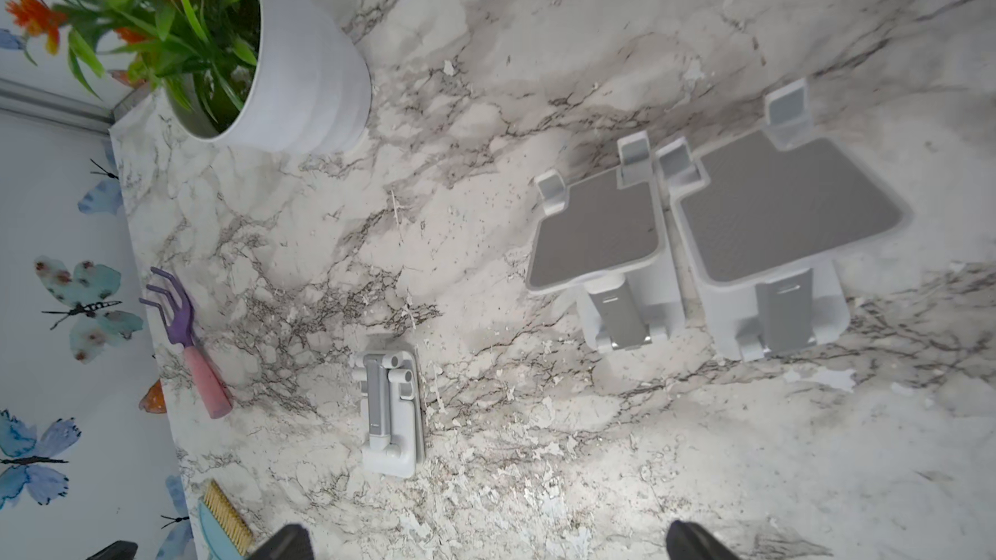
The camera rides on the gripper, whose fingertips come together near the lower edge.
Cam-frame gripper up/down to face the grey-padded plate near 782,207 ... up
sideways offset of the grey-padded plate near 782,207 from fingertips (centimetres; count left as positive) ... -12.6
